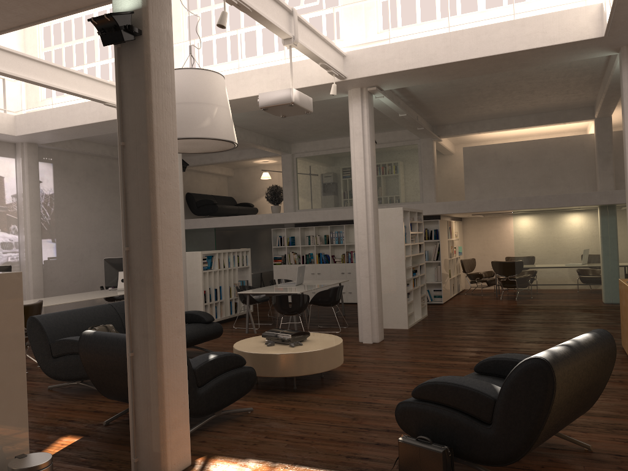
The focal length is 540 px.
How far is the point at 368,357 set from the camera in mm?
9402

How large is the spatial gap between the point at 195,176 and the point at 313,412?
54.8 ft

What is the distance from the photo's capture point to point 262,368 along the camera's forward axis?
24.1 ft

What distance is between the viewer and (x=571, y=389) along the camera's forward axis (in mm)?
4207

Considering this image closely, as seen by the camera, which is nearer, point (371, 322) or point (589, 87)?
point (371, 322)

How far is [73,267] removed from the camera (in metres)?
16.2

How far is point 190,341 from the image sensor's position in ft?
30.8

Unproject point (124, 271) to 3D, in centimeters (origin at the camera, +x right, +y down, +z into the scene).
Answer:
(-172, 33, 494)

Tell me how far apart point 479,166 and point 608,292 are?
5013mm

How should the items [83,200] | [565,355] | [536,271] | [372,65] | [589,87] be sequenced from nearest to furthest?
[565,355], [372,65], [589,87], [536,271], [83,200]

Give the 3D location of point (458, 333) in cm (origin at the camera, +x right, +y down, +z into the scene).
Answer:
(299, 203, 1127)

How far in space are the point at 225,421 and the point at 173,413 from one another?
5.08 ft

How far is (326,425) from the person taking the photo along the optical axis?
19.9 feet

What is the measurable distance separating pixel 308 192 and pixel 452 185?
5.63 meters

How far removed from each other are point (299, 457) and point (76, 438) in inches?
103

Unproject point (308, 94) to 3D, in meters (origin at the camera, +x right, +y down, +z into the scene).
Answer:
(-0.12, -2.84, 10.97)

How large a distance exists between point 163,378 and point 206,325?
526 centimetres

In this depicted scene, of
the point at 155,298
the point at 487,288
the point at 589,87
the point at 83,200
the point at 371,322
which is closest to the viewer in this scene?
the point at 155,298

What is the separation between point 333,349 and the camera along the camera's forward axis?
7.62 meters

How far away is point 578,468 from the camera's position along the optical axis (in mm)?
4695

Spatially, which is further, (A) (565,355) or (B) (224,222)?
(B) (224,222)

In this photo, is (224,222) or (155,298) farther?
(224,222)

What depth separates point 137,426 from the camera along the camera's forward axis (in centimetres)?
490
